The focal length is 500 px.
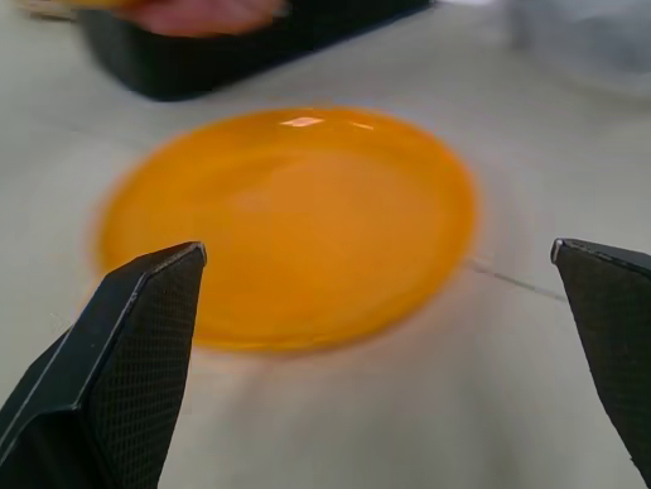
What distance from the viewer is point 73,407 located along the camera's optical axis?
2.17 inches

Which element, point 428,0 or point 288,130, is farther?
point 428,0

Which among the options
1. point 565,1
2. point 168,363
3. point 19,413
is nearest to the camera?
point 19,413

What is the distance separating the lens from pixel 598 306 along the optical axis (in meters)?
0.089

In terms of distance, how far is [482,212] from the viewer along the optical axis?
287mm

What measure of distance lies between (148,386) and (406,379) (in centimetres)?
14.4

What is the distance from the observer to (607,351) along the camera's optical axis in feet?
0.283

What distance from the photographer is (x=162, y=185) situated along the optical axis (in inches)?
11.91

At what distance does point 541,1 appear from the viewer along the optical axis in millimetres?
411

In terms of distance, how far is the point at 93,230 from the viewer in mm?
292

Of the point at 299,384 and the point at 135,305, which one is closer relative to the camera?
the point at 135,305

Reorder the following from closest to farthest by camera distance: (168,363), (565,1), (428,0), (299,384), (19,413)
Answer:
(19,413), (168,363), (299,384), (565,1), (428,0)

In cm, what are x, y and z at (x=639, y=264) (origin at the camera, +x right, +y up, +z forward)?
(4.9, -0.3, 7.9)

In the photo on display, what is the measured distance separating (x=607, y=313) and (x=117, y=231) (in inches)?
9.62

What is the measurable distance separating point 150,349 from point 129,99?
1.376 ft

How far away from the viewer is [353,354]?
0.687 ft

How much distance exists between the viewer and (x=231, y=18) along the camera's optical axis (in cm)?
23.9

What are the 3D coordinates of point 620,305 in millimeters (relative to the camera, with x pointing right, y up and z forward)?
(48, -10, 83)

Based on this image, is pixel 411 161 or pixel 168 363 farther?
pixel 411 161

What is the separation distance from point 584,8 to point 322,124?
23.0cm

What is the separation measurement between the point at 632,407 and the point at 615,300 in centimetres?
1.7

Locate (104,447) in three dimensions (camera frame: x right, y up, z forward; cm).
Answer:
(-2.7, -2.5, 6.0)
